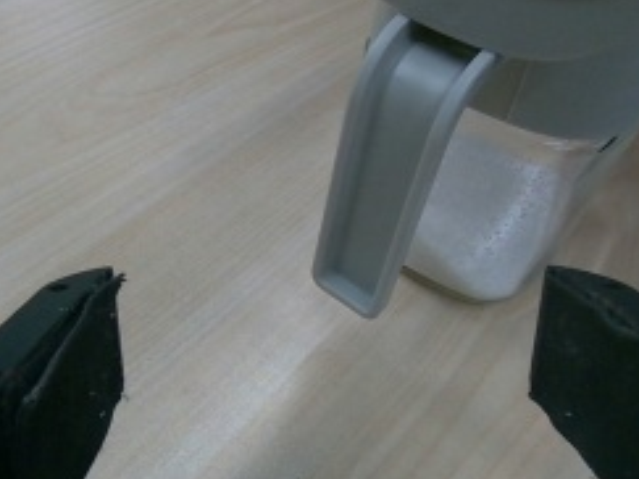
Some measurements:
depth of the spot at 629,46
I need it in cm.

12.2 centimetres

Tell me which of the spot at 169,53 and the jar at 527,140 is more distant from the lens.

The spot at 169,53

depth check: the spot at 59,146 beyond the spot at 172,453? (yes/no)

Yes

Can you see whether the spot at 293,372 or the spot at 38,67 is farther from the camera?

The spot at 38,67

